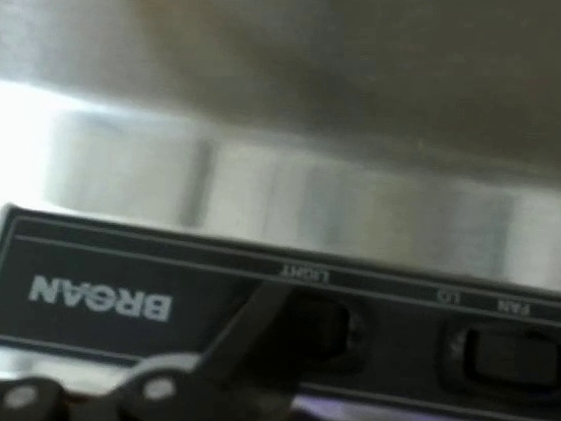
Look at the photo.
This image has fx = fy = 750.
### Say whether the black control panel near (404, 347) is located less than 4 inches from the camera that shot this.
nope

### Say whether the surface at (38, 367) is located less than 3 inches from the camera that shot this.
nope

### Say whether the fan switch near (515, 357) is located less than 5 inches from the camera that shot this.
nope

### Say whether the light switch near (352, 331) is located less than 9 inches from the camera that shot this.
yep

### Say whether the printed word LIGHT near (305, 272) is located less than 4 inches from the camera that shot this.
nope

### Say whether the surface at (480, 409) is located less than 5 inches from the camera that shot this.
nope

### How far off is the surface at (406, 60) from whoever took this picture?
around 6.0 inches

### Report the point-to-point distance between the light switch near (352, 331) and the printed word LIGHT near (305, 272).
around 0.6 inches

